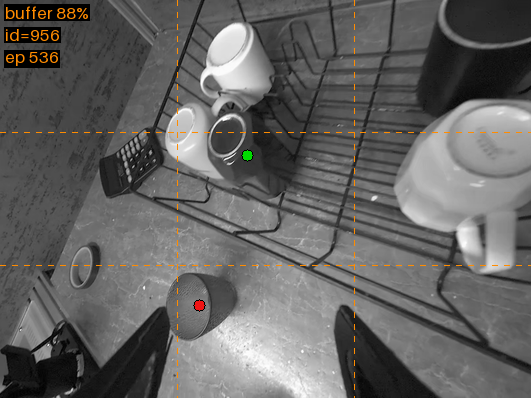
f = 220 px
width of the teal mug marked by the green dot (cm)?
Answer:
7.3 centimeters
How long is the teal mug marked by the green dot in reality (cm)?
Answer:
12.1 centimeters
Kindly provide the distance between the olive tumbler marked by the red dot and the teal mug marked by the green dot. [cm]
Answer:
18.0 centimeters
